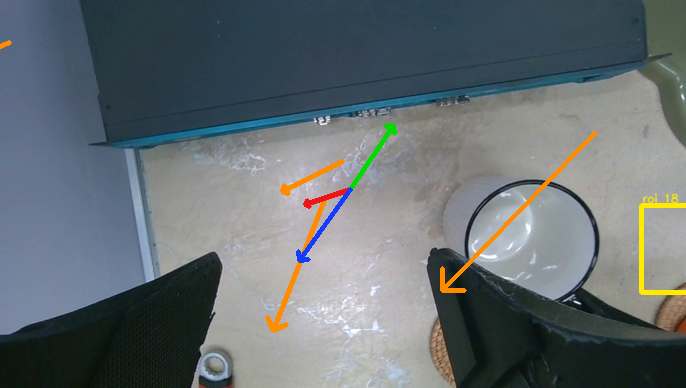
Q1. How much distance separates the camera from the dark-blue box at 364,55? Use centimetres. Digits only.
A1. 27.6

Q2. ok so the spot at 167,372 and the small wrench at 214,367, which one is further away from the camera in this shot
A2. small wrench at 214,367

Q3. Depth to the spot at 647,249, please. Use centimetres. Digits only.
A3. 32.2

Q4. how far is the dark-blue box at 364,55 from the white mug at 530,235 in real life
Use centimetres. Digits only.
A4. 22.3

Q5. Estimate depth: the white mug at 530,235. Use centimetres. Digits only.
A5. 32.5

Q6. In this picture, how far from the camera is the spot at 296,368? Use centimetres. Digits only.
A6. 35.5

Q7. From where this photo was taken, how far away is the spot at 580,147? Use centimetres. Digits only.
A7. 31.5

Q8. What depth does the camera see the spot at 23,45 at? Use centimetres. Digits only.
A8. 28.4

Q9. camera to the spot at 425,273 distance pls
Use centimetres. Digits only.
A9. 33.7

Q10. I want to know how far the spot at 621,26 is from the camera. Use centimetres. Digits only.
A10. 26.2

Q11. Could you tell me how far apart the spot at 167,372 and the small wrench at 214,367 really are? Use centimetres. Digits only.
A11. 29.4

